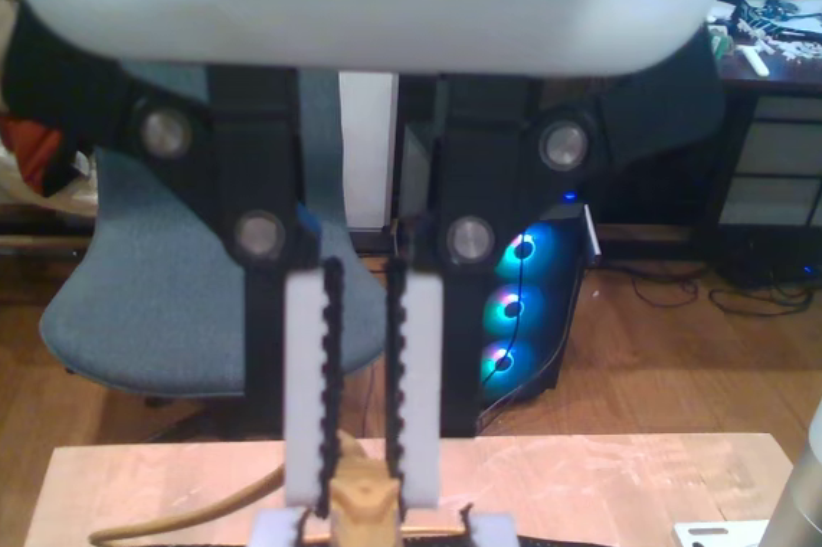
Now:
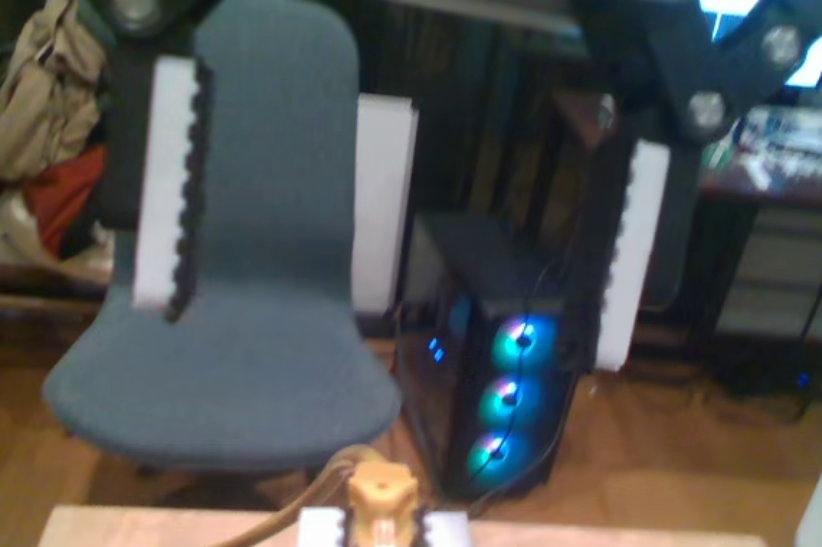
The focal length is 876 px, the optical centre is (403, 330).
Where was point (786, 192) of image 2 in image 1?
[787, 76]
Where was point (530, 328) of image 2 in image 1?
[529, 237]
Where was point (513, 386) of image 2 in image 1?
[515, 296]
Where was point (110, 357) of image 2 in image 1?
[104, 292]
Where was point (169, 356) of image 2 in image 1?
[164, 287]
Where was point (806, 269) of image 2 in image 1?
[809, 155]
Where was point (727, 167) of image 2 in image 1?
[727, 54]
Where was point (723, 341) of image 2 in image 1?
[727, 235]
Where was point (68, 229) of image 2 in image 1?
[49, 164]
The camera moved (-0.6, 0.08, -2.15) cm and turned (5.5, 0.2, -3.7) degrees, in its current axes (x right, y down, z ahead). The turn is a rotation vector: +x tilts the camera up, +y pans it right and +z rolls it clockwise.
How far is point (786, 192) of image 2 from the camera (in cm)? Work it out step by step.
Match in image 1: (787, 76)
Lens distortion: small
With the camera's turn undone = (787, 76) rotated by (-5.5, -0.2, 3.7) degrees = (788, 190)
Disparity in x = 788 - 786 = 2 px, too small to triangulate
Depth: about 190.9 cm
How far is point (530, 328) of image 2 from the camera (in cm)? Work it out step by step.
Match in image 1: (529, 237)
Lens distortion: small
With the camera's turn undone = (529, 237) rotated by (-5.5, -0.2, 3.7) degrees = (528, 330)
Disparity in x = 528 - 530 = -2 px, too small to triangulate
Depth: about 174.2 cm
